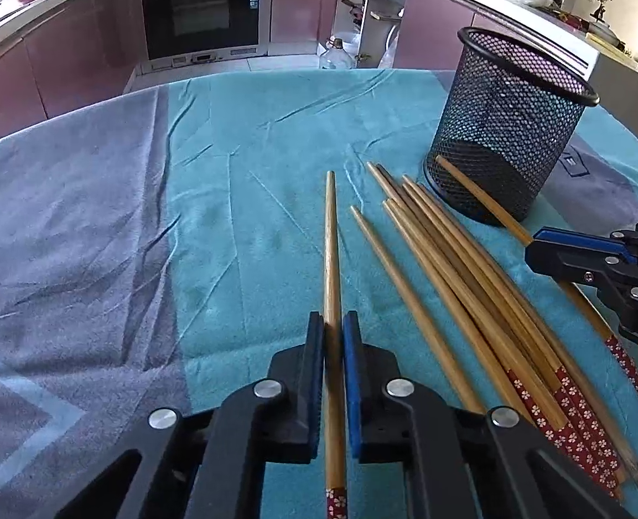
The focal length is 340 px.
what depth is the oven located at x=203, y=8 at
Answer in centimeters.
160.9 cm.
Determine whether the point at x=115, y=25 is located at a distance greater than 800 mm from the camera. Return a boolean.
true
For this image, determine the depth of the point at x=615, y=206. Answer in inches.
8.5 in from the camera.
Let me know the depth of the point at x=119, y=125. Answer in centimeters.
21.0 cm.
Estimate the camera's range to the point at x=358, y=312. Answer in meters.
Roughly 0.146 m from the viewpoint.
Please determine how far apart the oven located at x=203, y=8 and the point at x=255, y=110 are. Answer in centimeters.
Roughly 210.6 cm in a straight line.
